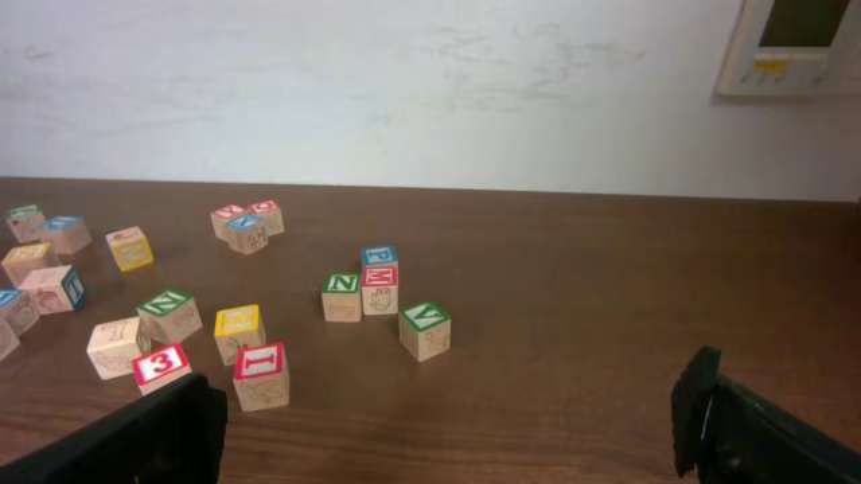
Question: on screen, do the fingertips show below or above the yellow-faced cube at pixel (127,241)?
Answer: below

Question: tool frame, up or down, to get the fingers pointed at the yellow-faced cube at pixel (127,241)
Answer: down

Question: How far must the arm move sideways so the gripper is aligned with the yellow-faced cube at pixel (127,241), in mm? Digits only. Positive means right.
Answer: -299

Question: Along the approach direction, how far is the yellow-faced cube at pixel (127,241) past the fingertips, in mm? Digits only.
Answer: 316

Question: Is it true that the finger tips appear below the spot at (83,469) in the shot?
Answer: no

